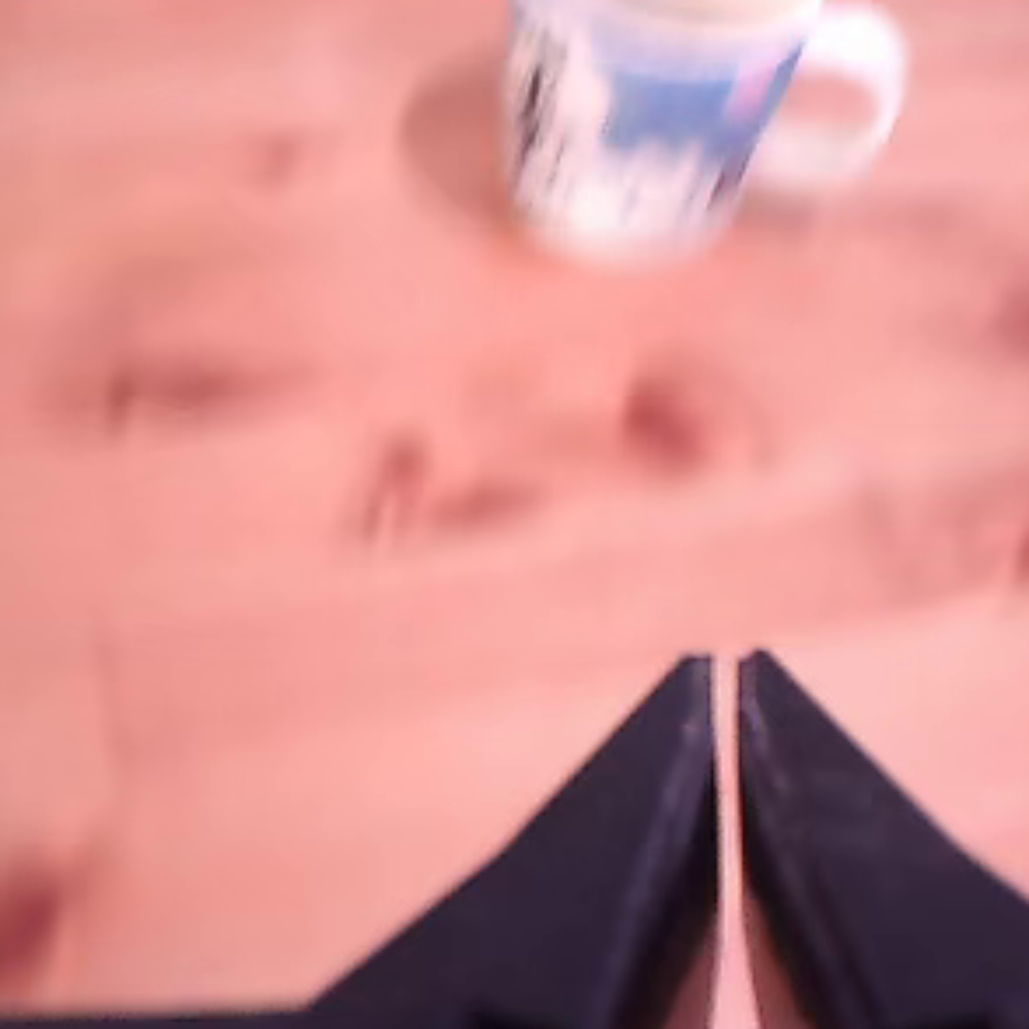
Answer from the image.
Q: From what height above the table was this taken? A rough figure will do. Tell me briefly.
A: The lens's height over the table is 313 mm.
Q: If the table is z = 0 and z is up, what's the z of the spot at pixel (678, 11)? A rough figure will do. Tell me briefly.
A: The spot at pixel (678, 11) is 37 mm above the table.
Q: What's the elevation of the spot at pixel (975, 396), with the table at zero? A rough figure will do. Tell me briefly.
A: Relative to the table, the height of the spot at pixel (975, 396) is 0 mm.
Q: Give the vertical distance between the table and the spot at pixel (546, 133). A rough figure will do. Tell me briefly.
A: The spot at pixel (546, 133) is 34 mm above the table.
